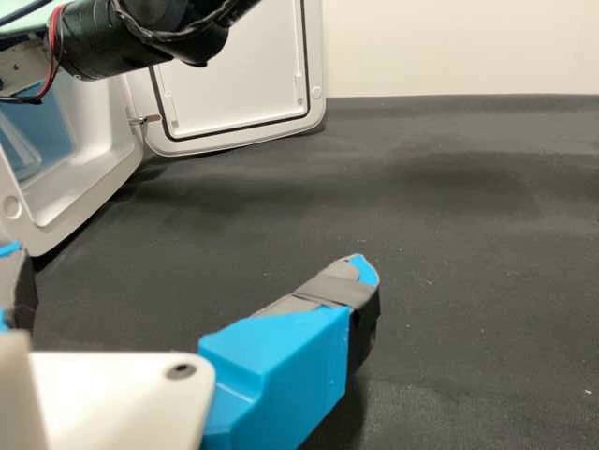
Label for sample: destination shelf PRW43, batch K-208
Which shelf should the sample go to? PRW43
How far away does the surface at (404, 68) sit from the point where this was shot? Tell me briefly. About 76.0 centimetres from the camera.
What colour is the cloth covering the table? Black
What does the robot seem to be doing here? Working near an open white container
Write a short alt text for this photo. A gripper reaches over a dark tabletop near a white box with its door open.
